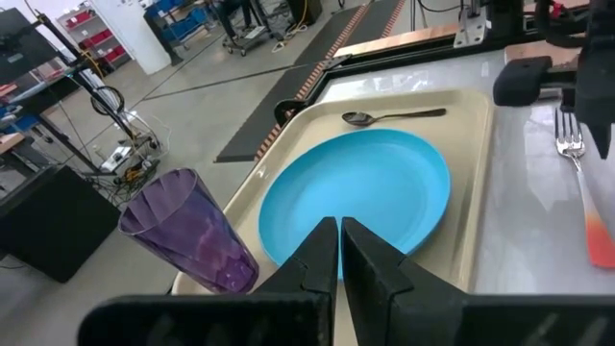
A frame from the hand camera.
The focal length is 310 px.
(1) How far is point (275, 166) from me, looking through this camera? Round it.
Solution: Its depth is about 57 cm.
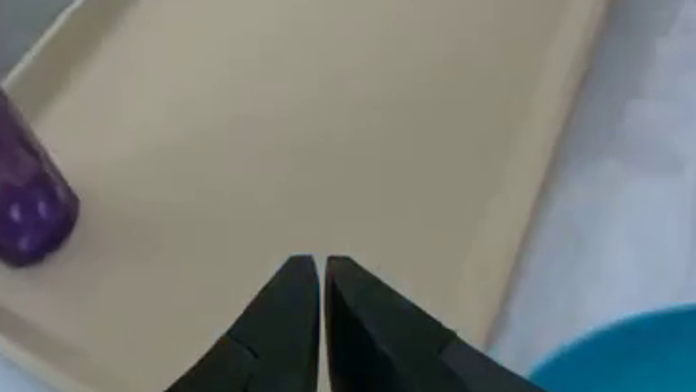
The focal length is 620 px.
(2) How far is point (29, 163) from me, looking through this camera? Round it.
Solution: Its depth is about 32 cm.
